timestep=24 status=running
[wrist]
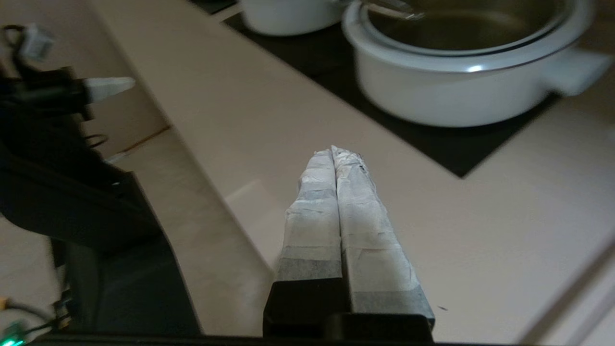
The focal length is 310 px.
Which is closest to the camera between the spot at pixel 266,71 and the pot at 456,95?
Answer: Should be the pot at 456,95.
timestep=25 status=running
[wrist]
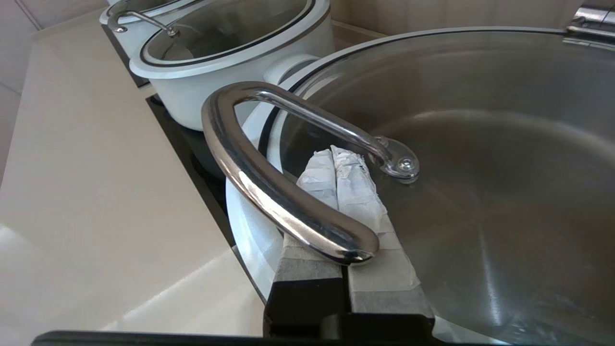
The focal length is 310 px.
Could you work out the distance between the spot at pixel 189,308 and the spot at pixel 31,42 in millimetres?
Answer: 1496 millimeters
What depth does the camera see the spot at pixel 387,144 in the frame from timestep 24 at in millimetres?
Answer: The spot at pixel 387,144 in the frame from timestep 24 sits about 469 millimeters away.
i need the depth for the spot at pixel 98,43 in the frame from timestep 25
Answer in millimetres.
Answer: Roughly 1023 millimeters.
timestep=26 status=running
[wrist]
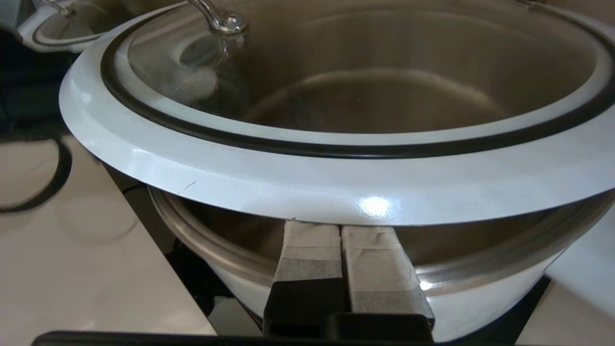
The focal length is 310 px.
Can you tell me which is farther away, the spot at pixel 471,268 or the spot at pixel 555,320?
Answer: Looks like the spot at pixel 555,320.
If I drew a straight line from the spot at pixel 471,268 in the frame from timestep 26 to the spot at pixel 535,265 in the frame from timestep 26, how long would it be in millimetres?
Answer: Around 26 millimeters.
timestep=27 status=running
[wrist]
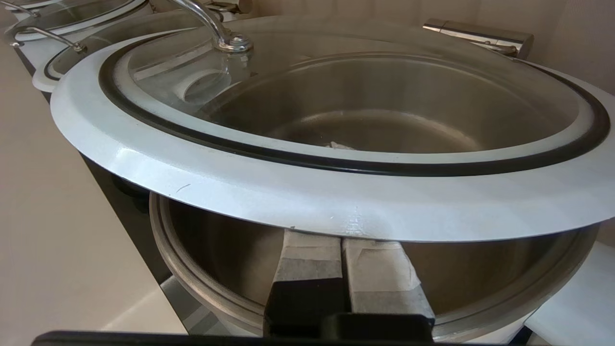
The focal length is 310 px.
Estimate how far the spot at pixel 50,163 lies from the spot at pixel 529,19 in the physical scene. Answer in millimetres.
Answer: Close to 682 millimeters.
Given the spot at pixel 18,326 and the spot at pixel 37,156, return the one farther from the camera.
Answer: The farther one is the spot at pixel 37,156.
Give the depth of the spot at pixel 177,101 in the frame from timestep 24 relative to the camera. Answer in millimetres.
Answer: I'd say 650 millimeters.
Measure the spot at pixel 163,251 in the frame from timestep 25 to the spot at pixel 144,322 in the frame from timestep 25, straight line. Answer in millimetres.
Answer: 77 millimeters or so.
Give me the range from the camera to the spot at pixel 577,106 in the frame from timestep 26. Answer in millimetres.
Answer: Roughly 117 millimeters from the viewpoint.
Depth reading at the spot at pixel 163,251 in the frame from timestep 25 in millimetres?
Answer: Looks like 343 millimeters.
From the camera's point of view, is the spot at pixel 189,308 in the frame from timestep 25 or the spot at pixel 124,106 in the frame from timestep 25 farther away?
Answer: The spot at pixel 124,106 in the frame from timestep 25 is the more distant one.
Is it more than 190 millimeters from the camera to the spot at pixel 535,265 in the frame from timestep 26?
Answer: No.
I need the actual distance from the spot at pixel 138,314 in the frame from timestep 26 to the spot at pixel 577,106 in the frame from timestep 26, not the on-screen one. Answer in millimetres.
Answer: It comes to 317 millimeters.
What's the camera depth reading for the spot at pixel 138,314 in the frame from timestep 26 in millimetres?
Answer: Somewhere near 258 millimeters.
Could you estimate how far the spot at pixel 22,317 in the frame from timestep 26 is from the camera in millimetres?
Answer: Roughly 275 millimeters.
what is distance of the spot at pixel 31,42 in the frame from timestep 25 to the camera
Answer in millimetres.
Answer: It's roughly 1218 millimeters from the lens.
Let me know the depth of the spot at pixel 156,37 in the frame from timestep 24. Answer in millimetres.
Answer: Around 865 millimeters.
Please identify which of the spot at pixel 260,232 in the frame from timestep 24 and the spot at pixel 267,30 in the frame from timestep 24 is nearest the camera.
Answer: The spot at pixel 260,232 in the frame from timestep 24.
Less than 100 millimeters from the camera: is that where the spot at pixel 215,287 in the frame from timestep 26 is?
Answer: No.
